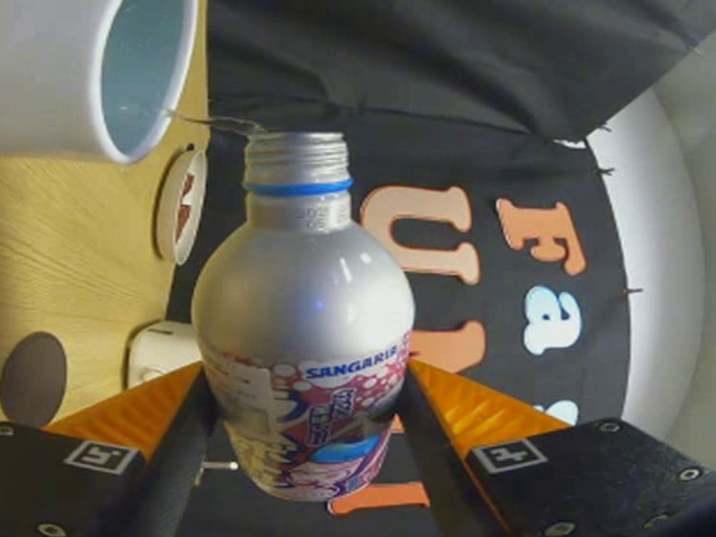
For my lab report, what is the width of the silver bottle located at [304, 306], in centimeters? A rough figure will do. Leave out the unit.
6
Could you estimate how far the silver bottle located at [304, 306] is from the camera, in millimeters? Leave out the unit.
98
